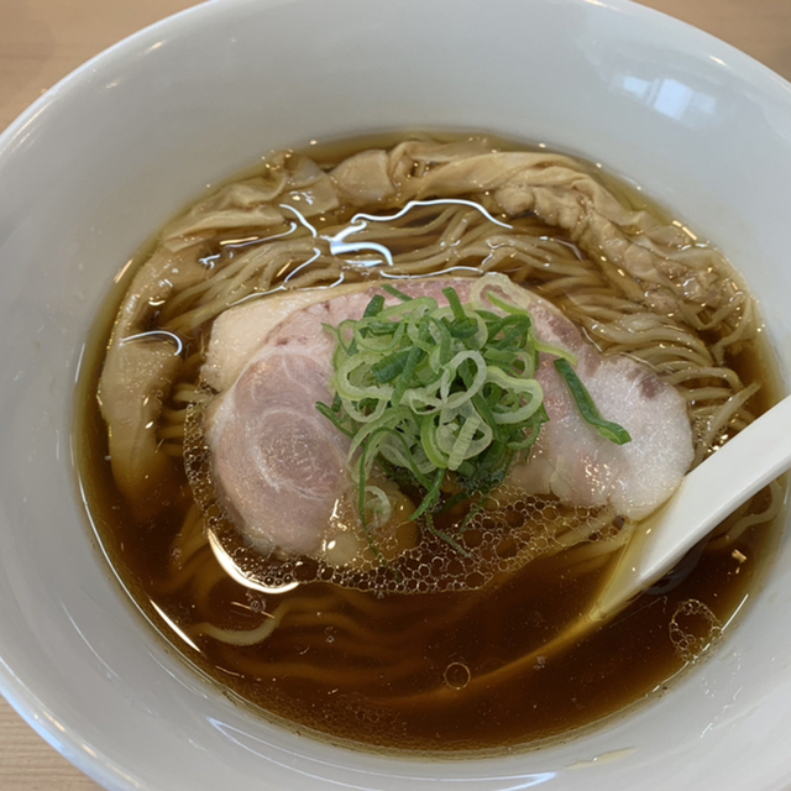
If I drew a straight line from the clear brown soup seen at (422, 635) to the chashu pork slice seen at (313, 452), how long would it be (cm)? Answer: 4.6
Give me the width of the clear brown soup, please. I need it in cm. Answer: 13.1
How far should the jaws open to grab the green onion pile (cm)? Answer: 5.3
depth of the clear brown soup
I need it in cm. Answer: 21.5
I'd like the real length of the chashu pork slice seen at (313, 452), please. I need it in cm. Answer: 10.6
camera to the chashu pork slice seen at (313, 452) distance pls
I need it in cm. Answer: 21.4
